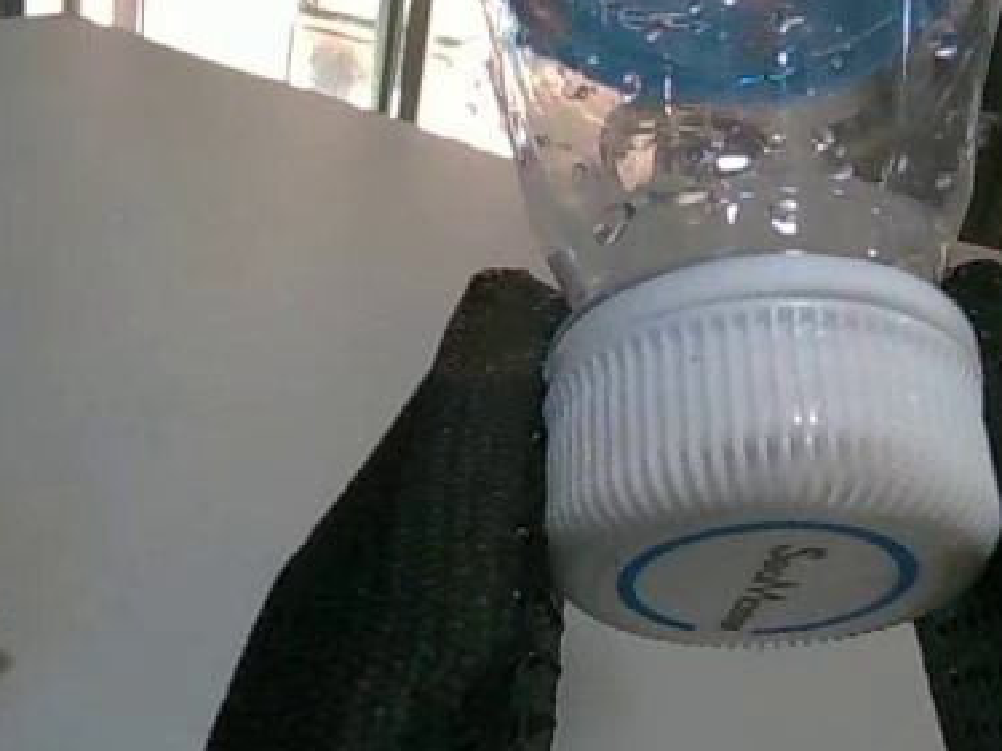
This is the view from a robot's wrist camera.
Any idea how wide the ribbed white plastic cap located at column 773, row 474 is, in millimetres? 28 millimetres
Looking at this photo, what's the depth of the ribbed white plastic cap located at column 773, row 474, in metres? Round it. 0.06 metres
